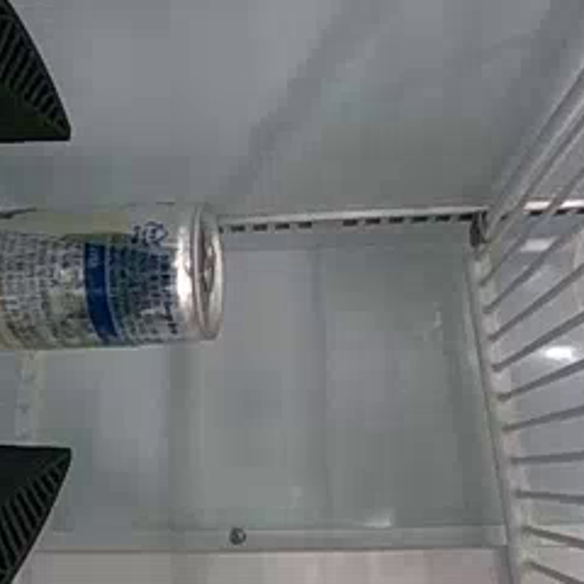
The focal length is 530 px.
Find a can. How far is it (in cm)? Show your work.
Position in the image: (23, 281)
Endpoints: (23, 211), (30, 350)
Apparent size = √((30 − 23)² + (350 − 211)²) = 139 px
Real size ≈ 5.0 cm
Depth = focal length × real size ÷ apparent size = 530 × 5.0 ÷ 139 = 19.1 cm
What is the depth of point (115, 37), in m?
0.191
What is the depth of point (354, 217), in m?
0.324
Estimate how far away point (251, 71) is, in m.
0.210
